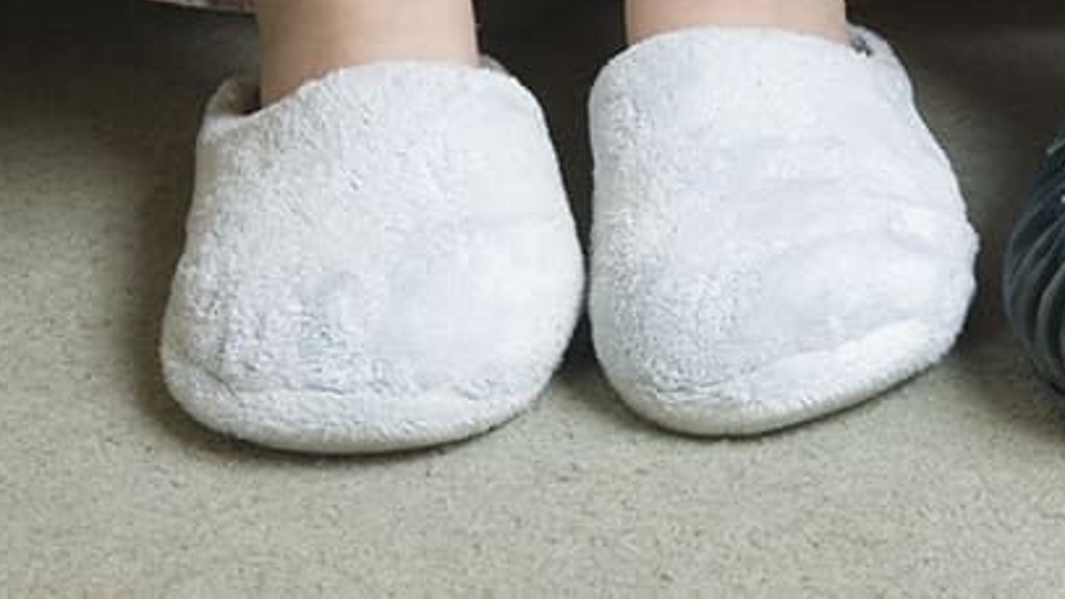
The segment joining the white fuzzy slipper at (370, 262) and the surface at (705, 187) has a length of 8.8 centimeters.
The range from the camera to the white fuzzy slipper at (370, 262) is 87.9 centimeters.
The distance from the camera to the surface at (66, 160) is 107.4 centimeters.
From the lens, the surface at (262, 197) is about 90.6 centimeters away.
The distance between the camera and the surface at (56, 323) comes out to 96.1 centimeters.
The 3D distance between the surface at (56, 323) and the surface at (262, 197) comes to 9.6 centimeters.
